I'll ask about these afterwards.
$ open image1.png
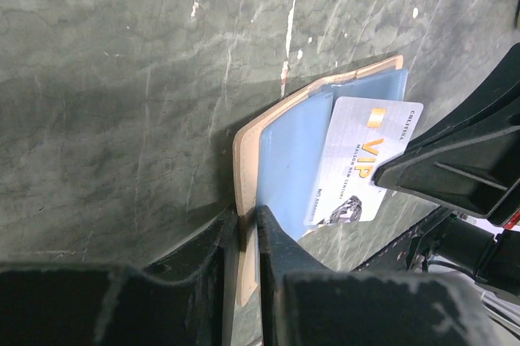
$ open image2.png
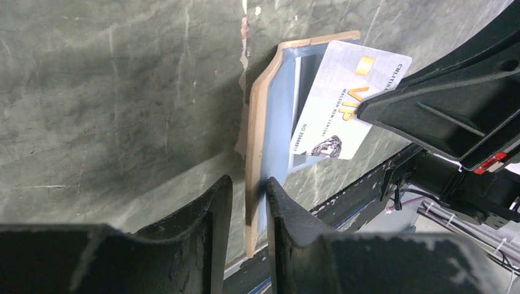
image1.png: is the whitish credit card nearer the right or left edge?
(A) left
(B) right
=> B
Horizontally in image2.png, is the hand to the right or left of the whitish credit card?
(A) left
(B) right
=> A
